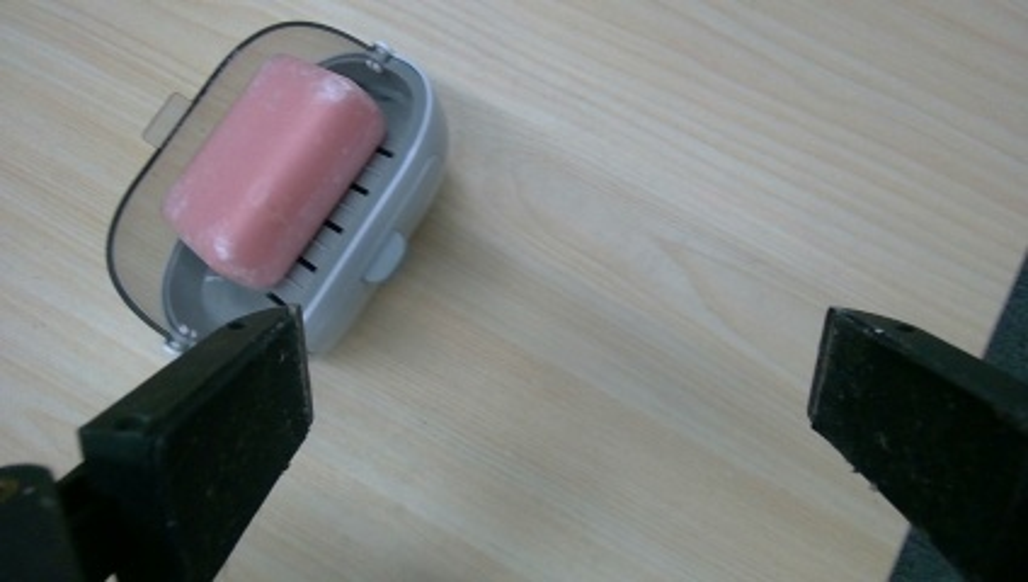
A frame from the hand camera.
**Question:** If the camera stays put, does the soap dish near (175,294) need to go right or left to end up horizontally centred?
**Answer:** right

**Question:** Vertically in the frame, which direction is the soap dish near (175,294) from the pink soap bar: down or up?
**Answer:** down

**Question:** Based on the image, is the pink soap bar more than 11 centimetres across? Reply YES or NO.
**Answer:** NO

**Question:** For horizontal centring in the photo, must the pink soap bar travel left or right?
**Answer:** right

